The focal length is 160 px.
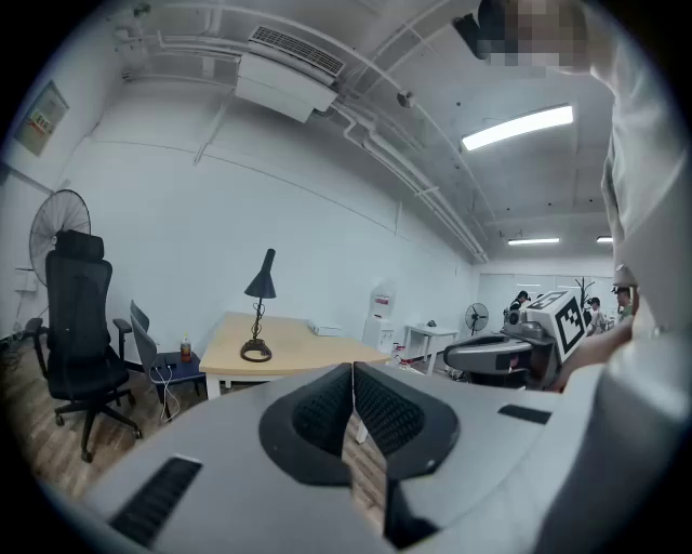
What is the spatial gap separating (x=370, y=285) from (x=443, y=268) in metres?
2.203

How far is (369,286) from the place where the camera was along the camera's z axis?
213.9 cm

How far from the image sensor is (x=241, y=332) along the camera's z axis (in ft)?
2.830

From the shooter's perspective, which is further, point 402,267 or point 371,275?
point 402,267

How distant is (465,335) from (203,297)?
5.765 metres

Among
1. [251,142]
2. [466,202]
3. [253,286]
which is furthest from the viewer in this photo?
[466,202]

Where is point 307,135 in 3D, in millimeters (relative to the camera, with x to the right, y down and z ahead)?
(-497, -1739, 1586)

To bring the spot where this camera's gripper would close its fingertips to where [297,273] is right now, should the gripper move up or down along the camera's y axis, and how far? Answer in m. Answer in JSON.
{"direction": "up", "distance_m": 0.105}

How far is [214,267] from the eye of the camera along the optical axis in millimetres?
1183

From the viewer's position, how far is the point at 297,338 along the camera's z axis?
3.389 feet

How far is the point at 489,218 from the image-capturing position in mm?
3401

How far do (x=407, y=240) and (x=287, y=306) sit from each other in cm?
208.5

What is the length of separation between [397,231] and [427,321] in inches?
74.08

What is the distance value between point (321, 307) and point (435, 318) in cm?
260.8

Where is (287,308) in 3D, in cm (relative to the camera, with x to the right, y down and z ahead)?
(-61.2, 30.7, 155.7)

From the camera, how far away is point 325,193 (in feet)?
5.768

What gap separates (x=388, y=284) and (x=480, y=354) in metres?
1.915

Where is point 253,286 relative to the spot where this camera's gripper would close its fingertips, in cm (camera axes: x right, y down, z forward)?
(-41.2, -2.0, 52.8)

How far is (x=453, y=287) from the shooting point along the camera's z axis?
3682mm

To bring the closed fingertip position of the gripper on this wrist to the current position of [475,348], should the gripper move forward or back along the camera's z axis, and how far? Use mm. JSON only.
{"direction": "forward", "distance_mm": 51}

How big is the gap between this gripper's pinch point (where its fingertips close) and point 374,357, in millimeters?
933

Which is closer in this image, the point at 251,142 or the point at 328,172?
the point at 251,142

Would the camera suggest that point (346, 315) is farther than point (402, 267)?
No

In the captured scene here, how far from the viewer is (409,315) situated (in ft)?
8.642

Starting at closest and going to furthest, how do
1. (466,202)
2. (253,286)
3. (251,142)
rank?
(253,286) < (251,142) < (466,202)

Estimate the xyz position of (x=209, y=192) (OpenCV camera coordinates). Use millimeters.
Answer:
(-1253, -778, 1103)

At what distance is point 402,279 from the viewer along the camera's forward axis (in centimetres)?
252.0
